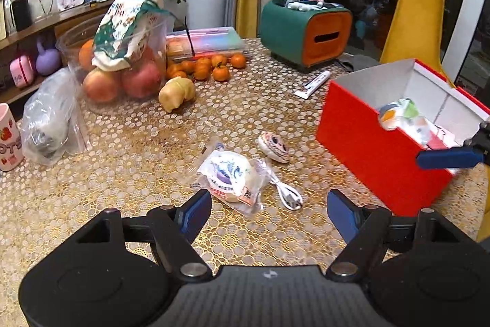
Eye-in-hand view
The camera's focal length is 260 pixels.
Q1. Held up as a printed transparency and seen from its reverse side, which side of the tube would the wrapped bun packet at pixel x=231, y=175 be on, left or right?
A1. Right.

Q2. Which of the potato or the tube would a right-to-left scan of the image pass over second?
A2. The potato.

